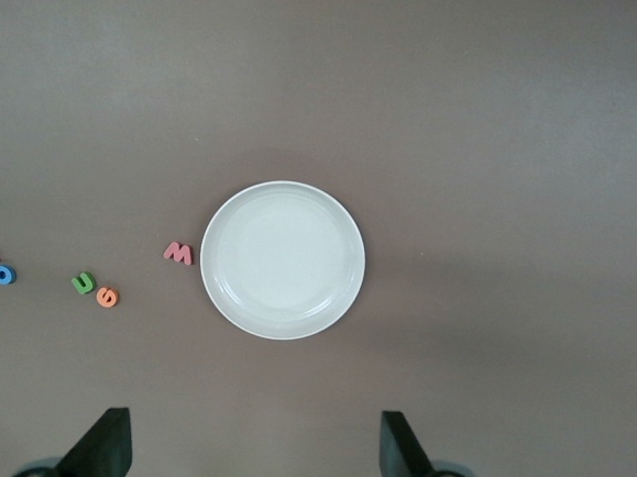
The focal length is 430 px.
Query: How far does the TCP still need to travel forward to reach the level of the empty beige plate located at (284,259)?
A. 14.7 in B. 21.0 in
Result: A
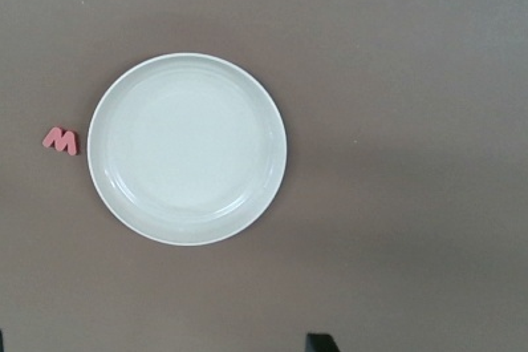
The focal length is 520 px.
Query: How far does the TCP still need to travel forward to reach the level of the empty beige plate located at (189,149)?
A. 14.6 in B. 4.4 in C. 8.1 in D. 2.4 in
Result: A
